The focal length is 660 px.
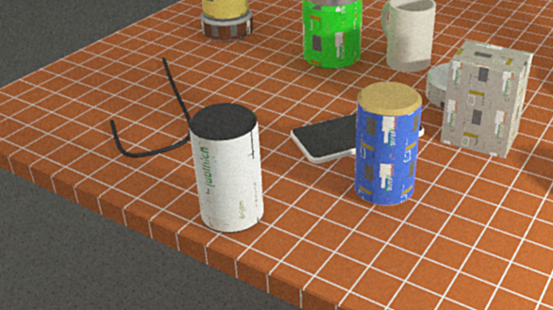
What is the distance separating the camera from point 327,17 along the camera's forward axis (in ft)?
3.056

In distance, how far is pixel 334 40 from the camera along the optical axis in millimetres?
950

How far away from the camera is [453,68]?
2.463 ft

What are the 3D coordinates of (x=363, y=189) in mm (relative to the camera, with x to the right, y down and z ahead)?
(95, 38, 712)

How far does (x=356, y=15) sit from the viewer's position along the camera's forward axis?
0.944 meters

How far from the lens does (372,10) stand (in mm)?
1162

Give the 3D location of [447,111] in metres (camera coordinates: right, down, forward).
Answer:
(0.206, -0.052, 0.784)

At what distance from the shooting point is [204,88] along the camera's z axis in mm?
951

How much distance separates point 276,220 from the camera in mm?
705

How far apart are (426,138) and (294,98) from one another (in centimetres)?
19.6

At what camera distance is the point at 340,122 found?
84.4 centimetres

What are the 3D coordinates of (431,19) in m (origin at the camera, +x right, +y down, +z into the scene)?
(0.221, -0.194, 0.932)

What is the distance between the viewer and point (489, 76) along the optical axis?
733 mm
